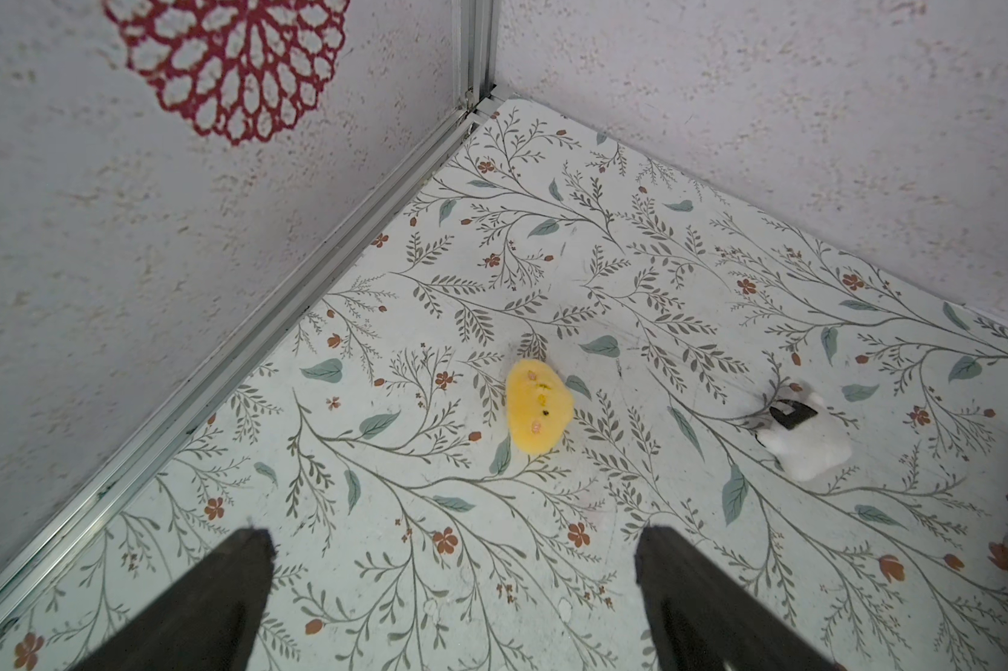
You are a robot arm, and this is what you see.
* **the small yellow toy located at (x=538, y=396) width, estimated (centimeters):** 5
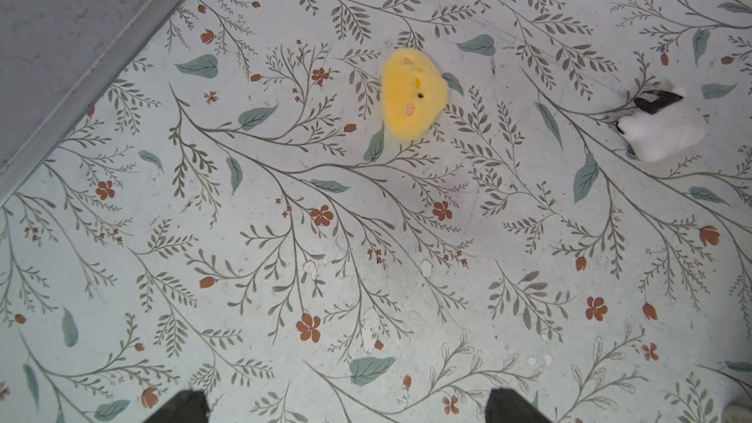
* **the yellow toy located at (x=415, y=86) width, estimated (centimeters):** 5
